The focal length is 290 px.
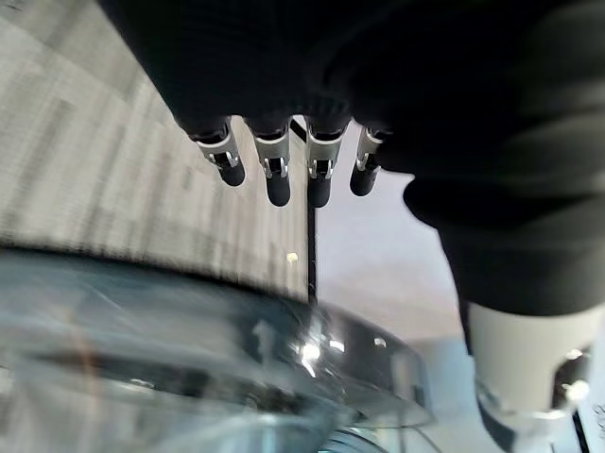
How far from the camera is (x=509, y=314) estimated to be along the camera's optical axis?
0.07 metres

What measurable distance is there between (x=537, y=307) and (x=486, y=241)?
18 millimetres

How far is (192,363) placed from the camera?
0.16 meters

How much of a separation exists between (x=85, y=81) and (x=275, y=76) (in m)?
0.72

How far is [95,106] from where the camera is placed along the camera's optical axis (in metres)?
0.59

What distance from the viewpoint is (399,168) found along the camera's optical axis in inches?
2.83

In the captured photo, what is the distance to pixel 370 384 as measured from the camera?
0.18 m

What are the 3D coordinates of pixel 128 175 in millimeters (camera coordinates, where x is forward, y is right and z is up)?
(621, -379, 144)

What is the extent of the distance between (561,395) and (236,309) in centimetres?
12.9

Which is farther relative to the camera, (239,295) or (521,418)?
(239,295)

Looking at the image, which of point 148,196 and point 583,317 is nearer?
point 583,317

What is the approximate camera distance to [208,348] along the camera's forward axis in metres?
0.15

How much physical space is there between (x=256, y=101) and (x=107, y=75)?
2.441 feet

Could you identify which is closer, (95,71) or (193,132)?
(193,132)

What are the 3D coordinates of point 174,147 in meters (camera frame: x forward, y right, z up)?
(0.722, -0.328, 0.234)

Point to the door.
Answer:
(189, 349)

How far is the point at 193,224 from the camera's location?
2.401ft

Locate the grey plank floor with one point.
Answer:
(113, 189)

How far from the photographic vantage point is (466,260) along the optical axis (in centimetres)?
6.6
